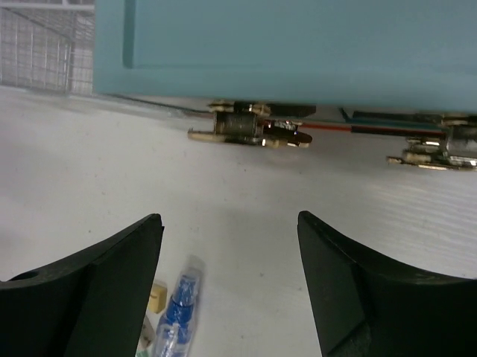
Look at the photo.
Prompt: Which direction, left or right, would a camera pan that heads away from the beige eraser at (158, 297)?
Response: right

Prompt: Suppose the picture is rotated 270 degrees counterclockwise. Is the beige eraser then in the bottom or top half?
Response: top

